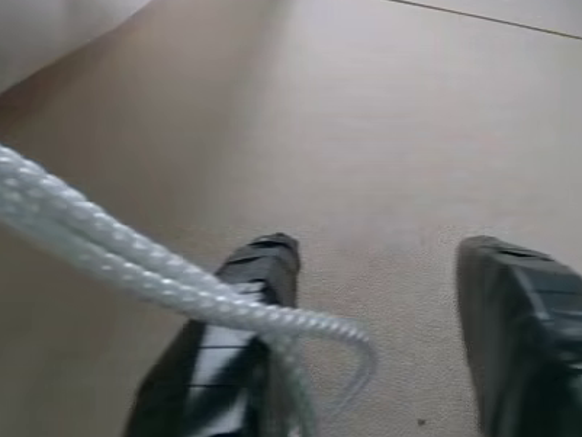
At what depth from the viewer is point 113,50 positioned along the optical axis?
0.516ft

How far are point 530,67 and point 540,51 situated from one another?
1.2cm

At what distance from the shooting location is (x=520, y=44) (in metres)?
0.184

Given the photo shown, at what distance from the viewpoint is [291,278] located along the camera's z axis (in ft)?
0.273

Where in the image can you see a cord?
[32, 211]

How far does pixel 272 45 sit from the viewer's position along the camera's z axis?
17.1 centimetres

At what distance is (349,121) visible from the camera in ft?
0.495

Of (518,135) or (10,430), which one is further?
(518,135)

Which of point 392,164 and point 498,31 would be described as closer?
point 392,164

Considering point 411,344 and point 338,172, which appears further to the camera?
point 338,172

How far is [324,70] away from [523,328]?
0.115 meters

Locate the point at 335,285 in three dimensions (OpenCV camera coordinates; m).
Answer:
(0.009, 0.013, 0.114)

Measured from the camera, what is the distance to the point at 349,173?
0.137 meters

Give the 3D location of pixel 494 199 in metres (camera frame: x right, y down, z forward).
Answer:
(0.049, -0.004, 0.135)

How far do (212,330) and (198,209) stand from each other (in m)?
0.064

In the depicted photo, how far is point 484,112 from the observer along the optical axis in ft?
0.517

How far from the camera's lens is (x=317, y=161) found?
13.9 cm

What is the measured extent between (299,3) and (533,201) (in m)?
0.102
